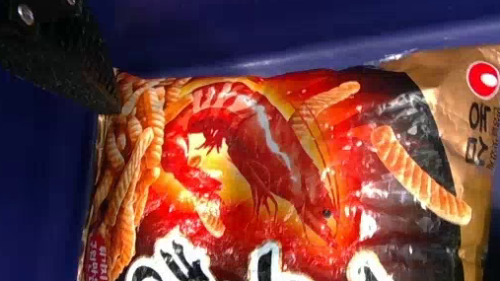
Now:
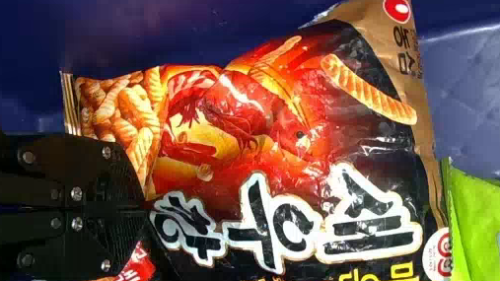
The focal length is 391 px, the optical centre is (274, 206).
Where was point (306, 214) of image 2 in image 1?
moved
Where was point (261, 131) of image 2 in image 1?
moved
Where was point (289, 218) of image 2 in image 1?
moved
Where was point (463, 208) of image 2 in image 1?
out of view
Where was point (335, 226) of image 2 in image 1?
moved
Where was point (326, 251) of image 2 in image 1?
moved
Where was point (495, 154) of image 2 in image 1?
out of view
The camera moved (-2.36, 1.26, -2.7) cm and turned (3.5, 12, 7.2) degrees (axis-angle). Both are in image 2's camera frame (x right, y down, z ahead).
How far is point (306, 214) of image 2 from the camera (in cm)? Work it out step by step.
In image 1: it moved, so can't triangulate
Depth by eye ≈ 15.7 cm
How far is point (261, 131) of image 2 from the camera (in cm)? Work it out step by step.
In image 1: it moved, so can't triangulate
Depth by eye ≈ 16.3 cm
